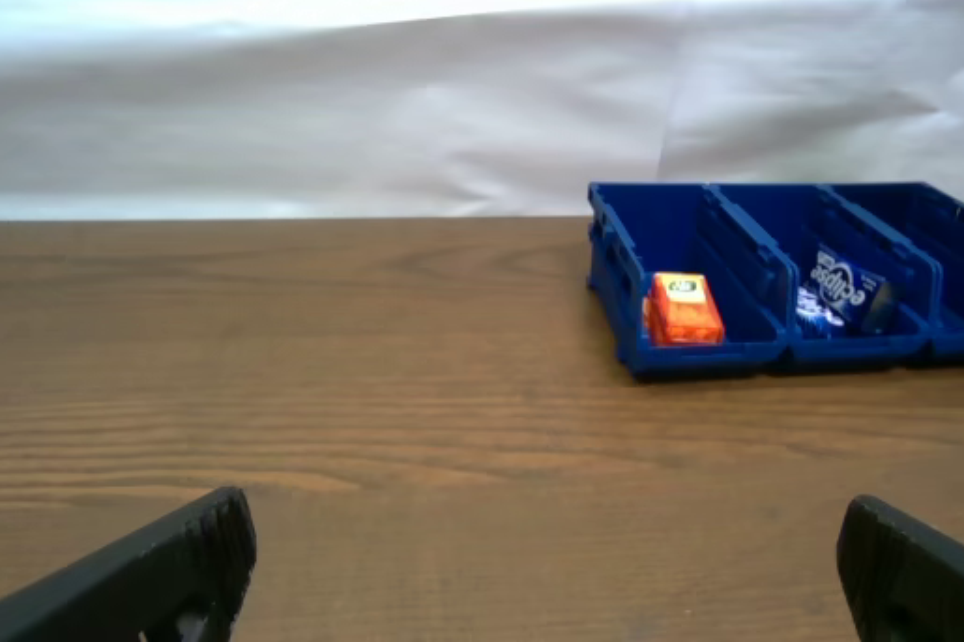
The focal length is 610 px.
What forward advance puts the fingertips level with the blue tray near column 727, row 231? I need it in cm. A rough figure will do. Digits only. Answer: 36
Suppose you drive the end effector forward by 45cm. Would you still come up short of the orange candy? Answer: no
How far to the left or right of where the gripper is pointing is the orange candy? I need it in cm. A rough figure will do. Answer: right: 8
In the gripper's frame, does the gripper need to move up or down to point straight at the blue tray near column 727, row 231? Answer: down
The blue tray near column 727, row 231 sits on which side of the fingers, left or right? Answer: right
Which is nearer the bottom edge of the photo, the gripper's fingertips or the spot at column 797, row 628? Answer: the spot at column 797, row 628
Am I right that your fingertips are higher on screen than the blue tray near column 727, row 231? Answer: no
